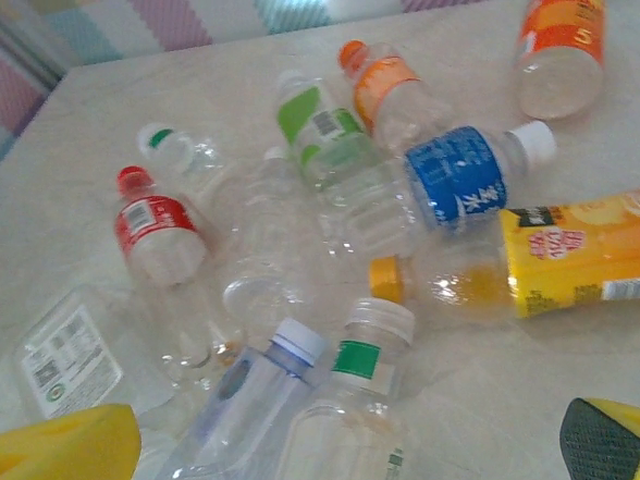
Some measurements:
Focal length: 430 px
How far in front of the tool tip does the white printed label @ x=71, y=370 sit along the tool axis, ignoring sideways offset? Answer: 16.6 centimeters
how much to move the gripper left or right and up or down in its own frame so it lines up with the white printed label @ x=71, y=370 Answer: 19.4 centimeters left, 12.8 centimeters down
